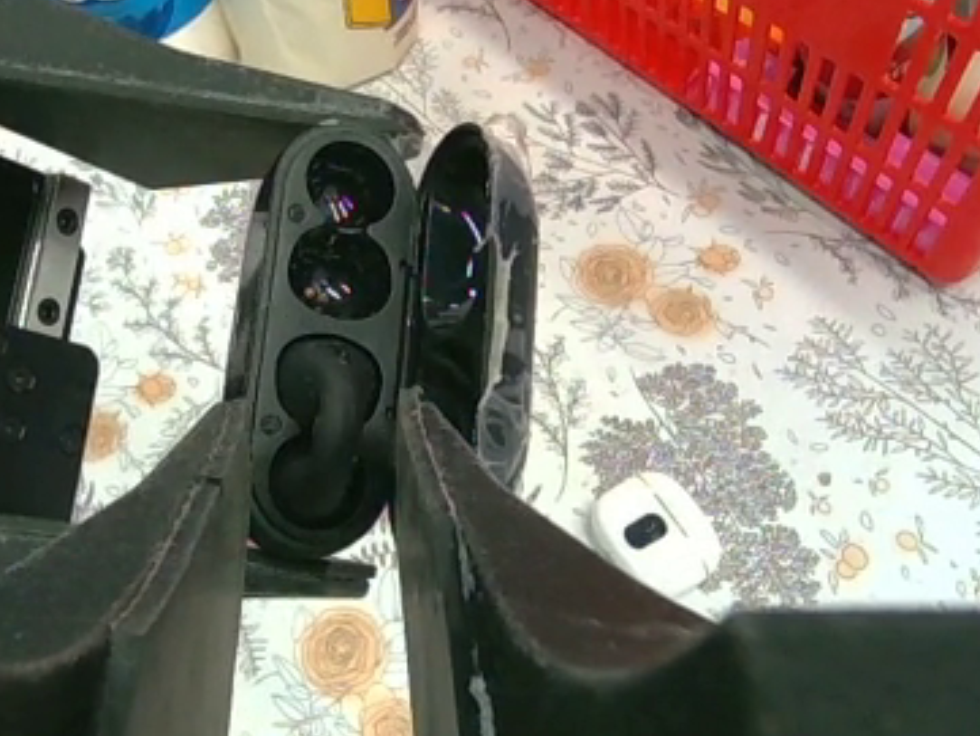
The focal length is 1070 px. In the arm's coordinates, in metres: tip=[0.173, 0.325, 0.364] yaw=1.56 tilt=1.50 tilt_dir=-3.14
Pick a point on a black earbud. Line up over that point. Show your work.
Black earbud: at (340, 430)
Spot straight below the gripper: (328, 441)
Error right in the picture ≈ 0.002 m
Error up in the picture ≈ 0.001 m
Picture right, in the arm's axes = (cos(yaw), sin(yaw)) = (cos(1.56), sin(1.56)) = (0.011, 1.000)
Picture up, in the arm's axes = (-sin(yaw), cos(yaw)) = (-1.000, 0.011)
Move = error right * picture right + error up * picture up = 0.002 * (0.011, 1.000) + 0.001 * (-1.000, 0.011) = (-0.001, 0.002) m
Target = tip + move = (0.173, 0.325) + (-0.001, 0.002) = (0.172, 0.327) m
Length of the move = sqrt((-0.001)^2 + 0.002^2) = 0.002 m
Already lined up (within 0.02 m)? 0.002 < 0.02, so yes
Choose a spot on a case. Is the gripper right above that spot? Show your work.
Case: at (340, 253)
Spot straight below the gripper: (328, 441)
Error right in the picture ≈ 0.003 m
Error up in the picture ≈ 0.030 m
Picture right, in the arm's axes = (cos(yaw), sin(yaw)) = (cos(1.56), sin(1.56)) = (0.011, 1.000)
Picture up, in the arm's axes = (-sin(yaw), cos(yaw)) = (-1.000, 0.011)
Move = error right * picture right + error up * picture up = 0.003 * (0.011, 1.000) + 0.030 * (-1.000, 0.011) = (-0.030, 0.003) m
Target = tip + move = (0.173, 0.325) + (-0.030, 0.003) = (0.143, 0.328) m
Length of the move = sqrt((-0.030)^2 + 0.003^2) = 0.030 m
Lined up (within 0.02 m)? 0.030 >= 0.02, so no
